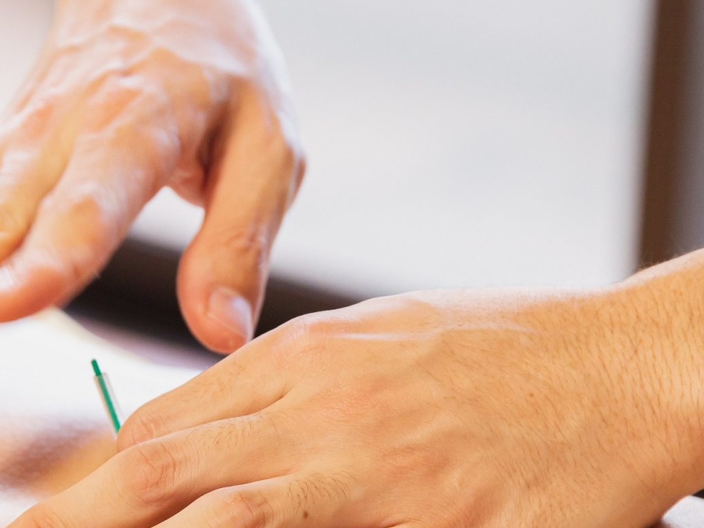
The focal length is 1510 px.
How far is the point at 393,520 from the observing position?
0.83 metres

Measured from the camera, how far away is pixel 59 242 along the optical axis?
0.99 meters

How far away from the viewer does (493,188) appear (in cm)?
262

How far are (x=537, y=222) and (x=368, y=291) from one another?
32cm

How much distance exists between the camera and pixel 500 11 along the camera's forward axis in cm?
251

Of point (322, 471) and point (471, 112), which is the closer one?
point (322, 471)

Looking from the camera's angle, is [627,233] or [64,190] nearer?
[64,190]

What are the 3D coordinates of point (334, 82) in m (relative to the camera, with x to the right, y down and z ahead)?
(-0.03, -0.33, 2.73)

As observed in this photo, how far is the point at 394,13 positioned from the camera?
2.62 m

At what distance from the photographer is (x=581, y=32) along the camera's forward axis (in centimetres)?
244

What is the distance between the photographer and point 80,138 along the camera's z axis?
1.07m

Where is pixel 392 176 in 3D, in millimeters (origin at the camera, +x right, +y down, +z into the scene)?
(72, -157, 2734)

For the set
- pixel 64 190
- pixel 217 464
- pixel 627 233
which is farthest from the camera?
pixel 627 233

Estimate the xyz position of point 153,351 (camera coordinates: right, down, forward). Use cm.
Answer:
(-36, 16, 270)

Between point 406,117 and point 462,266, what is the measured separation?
0.28 m

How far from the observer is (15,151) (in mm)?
1073

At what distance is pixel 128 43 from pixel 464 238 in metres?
1.56

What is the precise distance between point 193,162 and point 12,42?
194 cm

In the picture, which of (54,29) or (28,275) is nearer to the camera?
(28,275)

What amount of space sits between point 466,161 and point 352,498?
6.08 feet

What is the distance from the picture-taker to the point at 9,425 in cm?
103

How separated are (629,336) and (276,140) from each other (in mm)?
350

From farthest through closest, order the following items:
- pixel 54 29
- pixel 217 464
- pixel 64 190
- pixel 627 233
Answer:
pixel 627 233 → pixel 54 29 → pixel 64 190 → pixel 217 464
